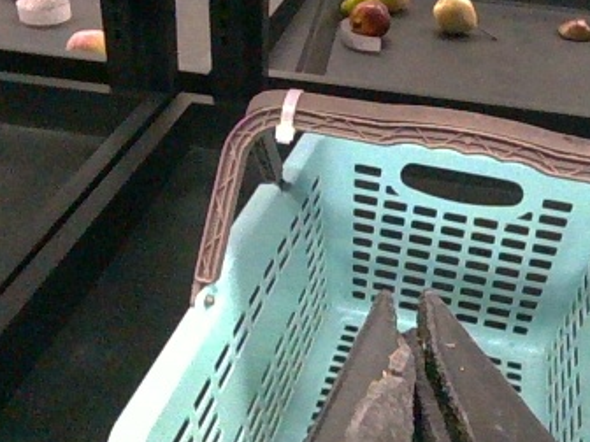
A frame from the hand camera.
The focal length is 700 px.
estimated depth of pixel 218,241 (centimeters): 43.3
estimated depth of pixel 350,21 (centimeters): 134.5
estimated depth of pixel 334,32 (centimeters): 138.5
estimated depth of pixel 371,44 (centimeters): 130.4
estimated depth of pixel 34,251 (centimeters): 68.1
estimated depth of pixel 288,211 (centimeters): 55.0
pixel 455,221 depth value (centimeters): 62.4
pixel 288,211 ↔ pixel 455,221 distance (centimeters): 16.7
